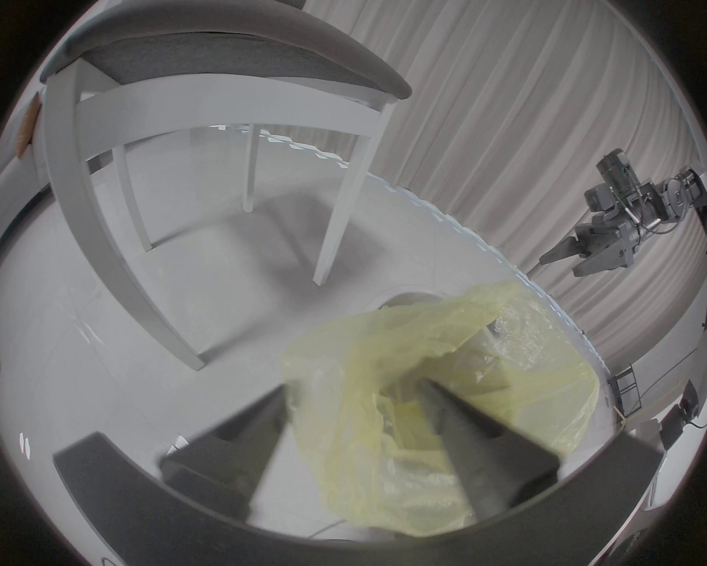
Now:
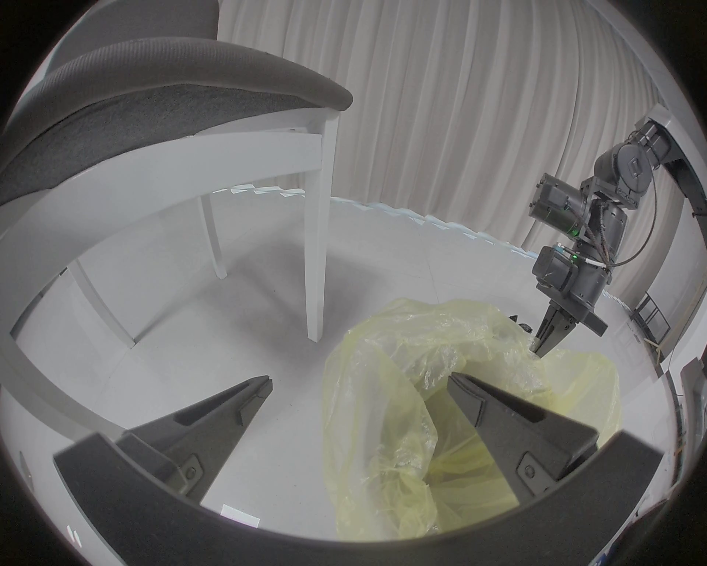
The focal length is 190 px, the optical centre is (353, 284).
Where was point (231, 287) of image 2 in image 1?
[254, 221]
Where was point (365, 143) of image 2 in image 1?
[411, 130]
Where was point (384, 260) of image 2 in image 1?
[396, 240]
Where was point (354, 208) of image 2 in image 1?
[382, 187]
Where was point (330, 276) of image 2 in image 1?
[344, 237]
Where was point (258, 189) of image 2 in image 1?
[295, 144]
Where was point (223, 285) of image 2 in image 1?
[247, 218]
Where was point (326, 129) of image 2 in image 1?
[384, 110]
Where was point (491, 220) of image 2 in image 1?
[506, 240]
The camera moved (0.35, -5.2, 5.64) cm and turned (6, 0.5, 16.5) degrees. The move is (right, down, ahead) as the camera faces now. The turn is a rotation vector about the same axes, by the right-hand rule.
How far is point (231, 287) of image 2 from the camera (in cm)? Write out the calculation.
In image 1: (254, 221)
Lens distortion: too large to triangulate
Estimated depth: about 50.4 cm
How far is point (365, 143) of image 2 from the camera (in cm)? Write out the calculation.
In image 1: (411, 130)
Lens distortion: too large to triangulate
Estimated depth: about 96.0 cm
